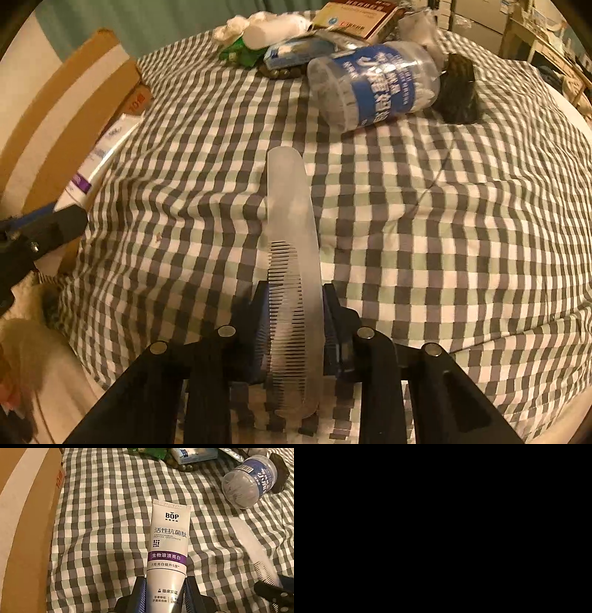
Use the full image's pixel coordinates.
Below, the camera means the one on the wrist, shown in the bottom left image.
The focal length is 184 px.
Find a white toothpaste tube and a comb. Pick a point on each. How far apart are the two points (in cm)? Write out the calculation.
White toothpaste tube: pixel (168, 546), depth ≈ 12.8 cm
Comb: pixel (252, 546), depth ≈ 20.8 cm
Gap across the image ≈ 10.6 cm
Depth gap = 20.8 − 12.8 = 8.0 cm
Total distance = √(gap across the image² + depth gap²) = √(10.6² + 8.0²) = 13.3 cm
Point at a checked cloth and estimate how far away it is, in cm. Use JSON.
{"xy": [112, 499], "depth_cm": 24.0}
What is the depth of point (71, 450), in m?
0.29
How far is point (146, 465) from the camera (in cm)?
28.0
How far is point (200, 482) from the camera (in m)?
0.27
